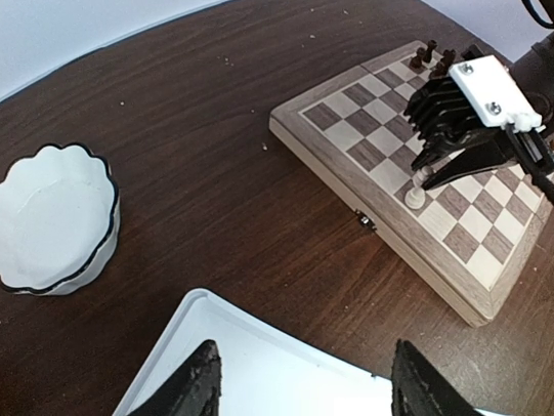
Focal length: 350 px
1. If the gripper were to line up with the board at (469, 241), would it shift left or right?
right
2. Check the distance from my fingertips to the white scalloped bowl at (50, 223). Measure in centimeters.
28.1 centimeters
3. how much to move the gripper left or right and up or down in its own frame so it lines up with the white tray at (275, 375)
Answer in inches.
0.9 inches to the left, 5.4 inches down
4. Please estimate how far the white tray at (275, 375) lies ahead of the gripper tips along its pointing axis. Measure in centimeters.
8.3 centimeters
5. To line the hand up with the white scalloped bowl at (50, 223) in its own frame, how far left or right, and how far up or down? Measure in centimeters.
23.2 centimeters to the left, 5.4 centimeters down
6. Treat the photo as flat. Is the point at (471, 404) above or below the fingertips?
below
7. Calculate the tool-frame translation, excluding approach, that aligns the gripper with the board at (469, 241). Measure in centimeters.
14.8 centimeters to the right, 8.3 centimeters down
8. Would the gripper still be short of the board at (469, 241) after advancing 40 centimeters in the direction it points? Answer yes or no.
no
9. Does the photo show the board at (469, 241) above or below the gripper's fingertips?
above
